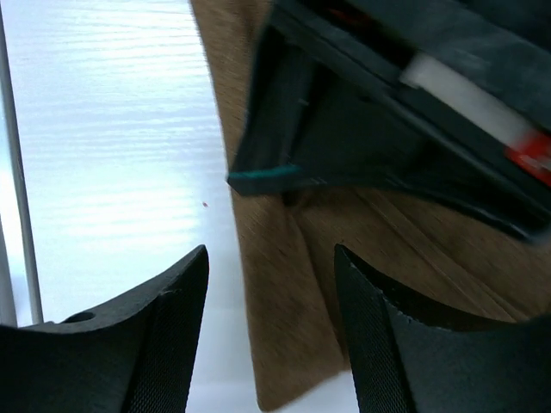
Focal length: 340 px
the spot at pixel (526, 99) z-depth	6.4 cm.
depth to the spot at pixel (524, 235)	7.7 cm.
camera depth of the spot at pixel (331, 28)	8.9 cm.
